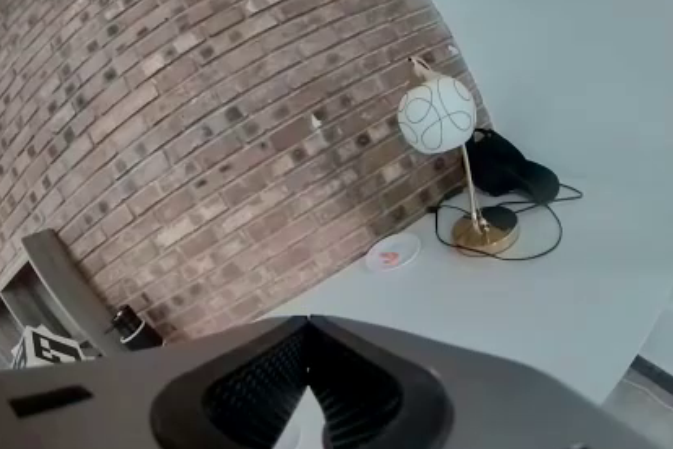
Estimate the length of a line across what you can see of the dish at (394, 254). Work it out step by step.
Real size ~ 15.3 cm
Edge pixels: (365, 263), (419, 242)
Size in pixels = sqrt((419 - 365)**2 + (263 - 242)**2) = 58 px
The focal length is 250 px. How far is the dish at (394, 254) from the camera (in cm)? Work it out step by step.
Depth = focal length * real size / size in pixels = 250 * 15.3 / 58 = 65.9 cm
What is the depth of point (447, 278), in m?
0.445
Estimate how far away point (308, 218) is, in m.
0.659
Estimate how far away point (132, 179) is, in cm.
57.7
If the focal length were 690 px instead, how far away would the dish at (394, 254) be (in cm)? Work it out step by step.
Depth = focal length * real size / size in pixels = 690 * 15.3 / 58 = 182.0 cm
